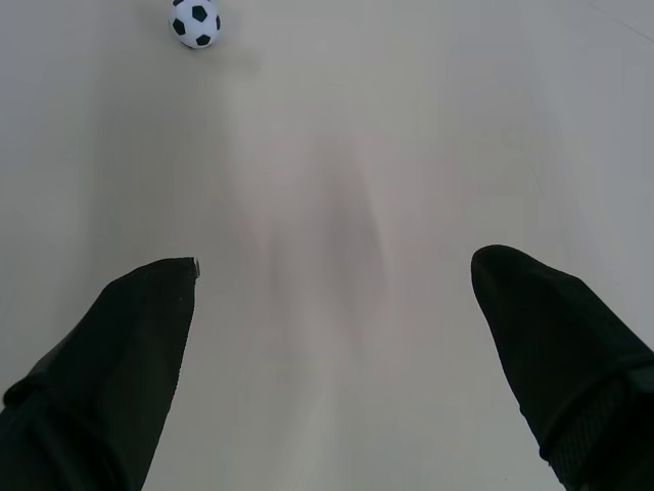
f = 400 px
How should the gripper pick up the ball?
Center the open fingers around the ball and close them gently on opposite sides so it doesn't roll away.
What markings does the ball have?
It is white with black patches, like a classic soccer ball.
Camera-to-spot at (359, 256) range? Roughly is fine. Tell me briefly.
Estimated at 17 centimeters.
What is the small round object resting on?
It is resting on a plain, pale, smooth surface.
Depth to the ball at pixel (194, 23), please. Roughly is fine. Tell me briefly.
17 centimeters from the camera.
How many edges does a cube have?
Twelve edges
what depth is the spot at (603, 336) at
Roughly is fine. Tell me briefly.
Maybe 6 centimeters.
